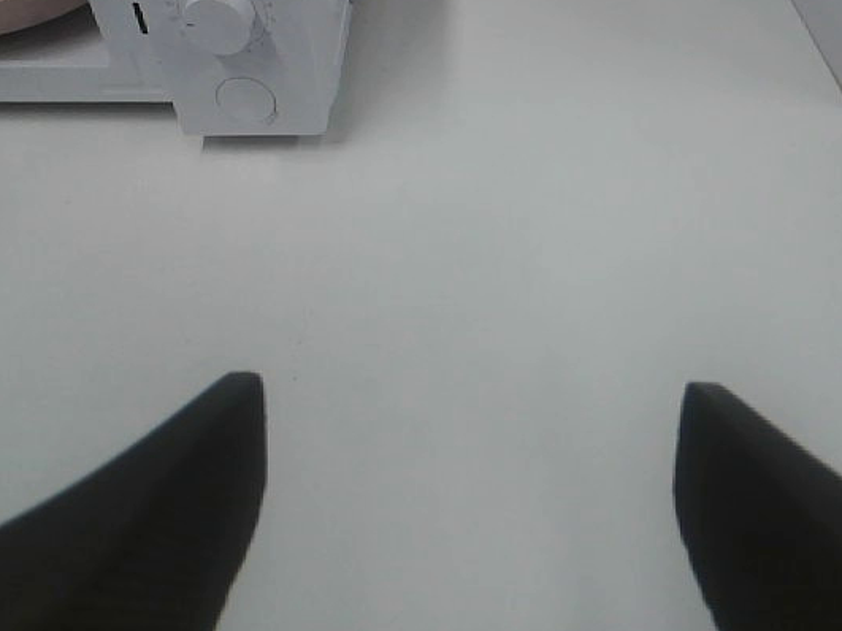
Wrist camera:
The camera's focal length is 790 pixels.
Prompt: Right or left: which way to slide the gripper toward the button?
a) left b) right
Response: a)

Prompt: Would moving the gripper 20 in in its pointing direction leave it still before the button?
a) Yes b) No
Response: b)

